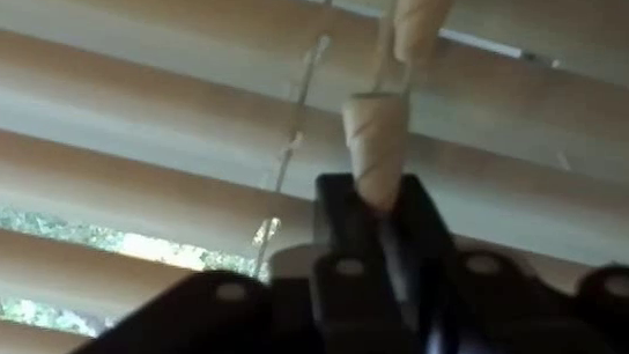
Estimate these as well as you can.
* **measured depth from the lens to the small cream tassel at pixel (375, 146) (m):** 0.161
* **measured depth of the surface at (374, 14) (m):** 0.170
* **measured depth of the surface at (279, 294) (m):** 0.130
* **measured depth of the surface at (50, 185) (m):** 0.171
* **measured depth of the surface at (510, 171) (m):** 0.188
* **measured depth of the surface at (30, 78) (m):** 0.163
